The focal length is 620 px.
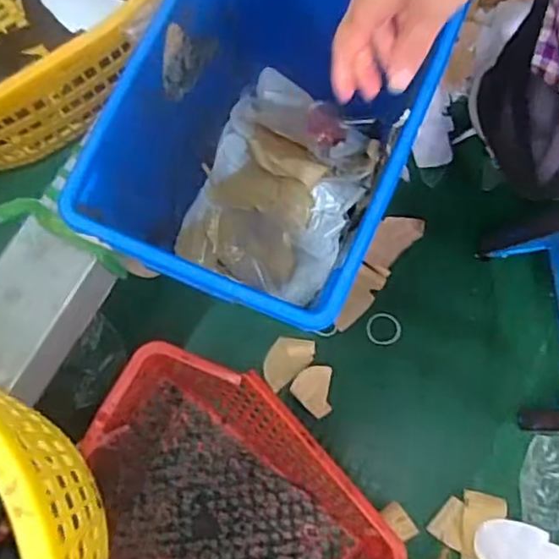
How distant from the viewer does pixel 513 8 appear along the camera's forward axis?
3.166 feet

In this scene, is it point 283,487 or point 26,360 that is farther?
point 283,487

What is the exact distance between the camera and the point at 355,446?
37.50 inches

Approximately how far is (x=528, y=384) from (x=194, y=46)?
691 millimetres

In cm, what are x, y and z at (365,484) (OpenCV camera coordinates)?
(13.0, 30.4, 94.3)

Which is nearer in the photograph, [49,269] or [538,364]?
[49,269]

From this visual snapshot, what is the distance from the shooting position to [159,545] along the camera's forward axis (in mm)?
931

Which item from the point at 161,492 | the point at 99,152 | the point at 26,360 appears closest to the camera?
the point at 99,152

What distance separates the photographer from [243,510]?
945 mm

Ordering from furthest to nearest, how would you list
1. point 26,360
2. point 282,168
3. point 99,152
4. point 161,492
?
point 161,492
point 282,168
point 26,360
point 99,152

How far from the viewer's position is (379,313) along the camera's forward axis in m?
0.971

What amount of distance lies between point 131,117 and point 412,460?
2.141ft

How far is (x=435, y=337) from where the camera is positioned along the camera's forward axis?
0.965 meters

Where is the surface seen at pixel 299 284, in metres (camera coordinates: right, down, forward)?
(0.029, 0.006, 0.855)

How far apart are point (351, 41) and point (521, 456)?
0.785 meters

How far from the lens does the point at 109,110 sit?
568mm

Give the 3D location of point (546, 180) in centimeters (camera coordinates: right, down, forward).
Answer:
(38.5, -14.3, 87.0)

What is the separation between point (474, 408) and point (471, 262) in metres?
0.225

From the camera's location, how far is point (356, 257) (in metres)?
0.545

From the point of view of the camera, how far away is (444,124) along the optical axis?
1.029 metres

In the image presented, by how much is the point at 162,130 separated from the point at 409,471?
615 mm

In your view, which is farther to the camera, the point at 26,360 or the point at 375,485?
the point at 375,485

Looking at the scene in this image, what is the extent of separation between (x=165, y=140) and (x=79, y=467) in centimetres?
37.2
